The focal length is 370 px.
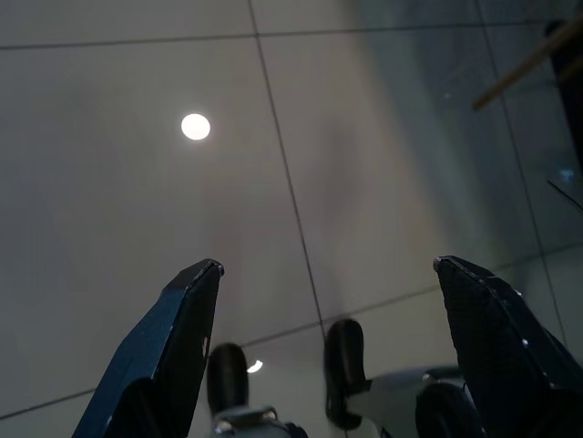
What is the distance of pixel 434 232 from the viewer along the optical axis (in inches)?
32.65

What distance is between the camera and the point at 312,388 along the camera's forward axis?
674 mm

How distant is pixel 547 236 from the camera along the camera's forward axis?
0.926 metres

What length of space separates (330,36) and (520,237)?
657 millimetres

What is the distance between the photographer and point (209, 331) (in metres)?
0.100

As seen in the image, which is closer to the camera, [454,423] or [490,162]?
[454,423]

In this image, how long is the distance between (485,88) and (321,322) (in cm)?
70.5

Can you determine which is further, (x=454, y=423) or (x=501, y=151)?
(x=501, y=151)

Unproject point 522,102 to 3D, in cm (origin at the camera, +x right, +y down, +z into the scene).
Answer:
(58.4, -29.8, 94.7)

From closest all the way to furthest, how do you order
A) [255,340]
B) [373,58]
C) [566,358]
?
[566,358], [255,340], [373,58]

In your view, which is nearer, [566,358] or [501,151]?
[566,358]

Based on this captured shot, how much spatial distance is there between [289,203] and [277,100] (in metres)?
0.207

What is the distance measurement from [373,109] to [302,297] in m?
0.441

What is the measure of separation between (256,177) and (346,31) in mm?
418

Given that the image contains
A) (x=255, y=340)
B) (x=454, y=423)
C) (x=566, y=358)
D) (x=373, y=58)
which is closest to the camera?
(x=566, y=358)

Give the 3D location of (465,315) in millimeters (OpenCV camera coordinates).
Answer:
(44, 25, 94)

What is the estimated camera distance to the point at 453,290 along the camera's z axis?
102mm

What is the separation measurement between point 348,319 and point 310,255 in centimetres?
14.4

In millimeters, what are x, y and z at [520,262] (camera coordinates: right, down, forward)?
(545, 105, 891)

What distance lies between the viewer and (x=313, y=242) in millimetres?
718

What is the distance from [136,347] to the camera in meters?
0.073

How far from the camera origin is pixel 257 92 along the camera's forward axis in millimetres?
724

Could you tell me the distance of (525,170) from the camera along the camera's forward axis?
92.4cm
